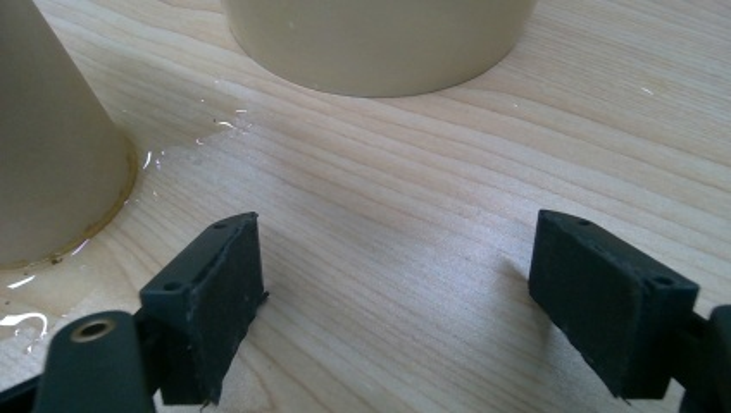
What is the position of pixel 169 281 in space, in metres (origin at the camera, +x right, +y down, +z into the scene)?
(-0.032, 0.012, 0.061)

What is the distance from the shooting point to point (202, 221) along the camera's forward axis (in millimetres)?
114

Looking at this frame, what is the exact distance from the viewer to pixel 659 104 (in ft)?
0.45

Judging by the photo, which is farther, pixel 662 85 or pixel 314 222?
pixel 662 85

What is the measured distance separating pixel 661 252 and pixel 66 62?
0.17 metres

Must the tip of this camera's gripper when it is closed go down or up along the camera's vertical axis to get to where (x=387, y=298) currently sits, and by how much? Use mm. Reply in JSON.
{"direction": "down", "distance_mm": 19}

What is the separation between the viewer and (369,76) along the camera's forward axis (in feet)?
0.43

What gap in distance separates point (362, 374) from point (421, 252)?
0.121 ft

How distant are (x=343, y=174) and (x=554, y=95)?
86 mm

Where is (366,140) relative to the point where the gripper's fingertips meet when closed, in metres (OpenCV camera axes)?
(-0.008, -0.029, 0.017)

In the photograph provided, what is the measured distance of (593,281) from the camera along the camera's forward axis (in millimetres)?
69

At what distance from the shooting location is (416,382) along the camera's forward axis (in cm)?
9.2

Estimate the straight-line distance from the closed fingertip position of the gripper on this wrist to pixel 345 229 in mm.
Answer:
15

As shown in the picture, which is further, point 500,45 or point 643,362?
point 500,45

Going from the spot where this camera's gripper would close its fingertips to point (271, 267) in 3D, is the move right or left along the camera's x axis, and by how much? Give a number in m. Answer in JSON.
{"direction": "left", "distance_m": 0.035}

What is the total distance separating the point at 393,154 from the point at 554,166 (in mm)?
54

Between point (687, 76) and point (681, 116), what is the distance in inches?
0.90

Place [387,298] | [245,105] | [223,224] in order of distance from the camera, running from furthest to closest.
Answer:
[245,105]
[387,298]
[223,224]

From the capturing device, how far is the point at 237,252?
0.08 metres

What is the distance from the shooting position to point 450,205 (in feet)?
0.38

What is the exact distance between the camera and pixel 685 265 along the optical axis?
10.8cm

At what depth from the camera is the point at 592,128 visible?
5.24 inches

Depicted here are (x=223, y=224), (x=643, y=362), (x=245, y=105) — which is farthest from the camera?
(x=245, y=105)

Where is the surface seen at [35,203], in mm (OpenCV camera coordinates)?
(-82, -1, 93)

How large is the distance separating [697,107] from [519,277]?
0.10 m

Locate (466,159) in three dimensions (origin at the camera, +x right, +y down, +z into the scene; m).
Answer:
(0.034, -0.016, 0.126)

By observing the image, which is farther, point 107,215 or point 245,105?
point 245,105
